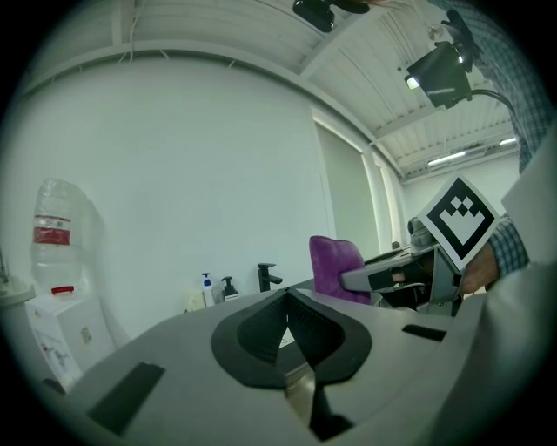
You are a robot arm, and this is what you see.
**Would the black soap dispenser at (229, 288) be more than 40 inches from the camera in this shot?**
No

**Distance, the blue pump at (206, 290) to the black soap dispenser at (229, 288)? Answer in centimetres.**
11.2 centimetres

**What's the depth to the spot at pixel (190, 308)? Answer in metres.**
It's 0.453 metres away.

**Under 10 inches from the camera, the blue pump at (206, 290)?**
No

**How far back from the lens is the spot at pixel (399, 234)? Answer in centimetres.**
It's roughly 244.0 centimetres from the lens.

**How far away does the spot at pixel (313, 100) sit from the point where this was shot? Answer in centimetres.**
The camera is 134.5 centimetres from the spot at pixel (313, 100).

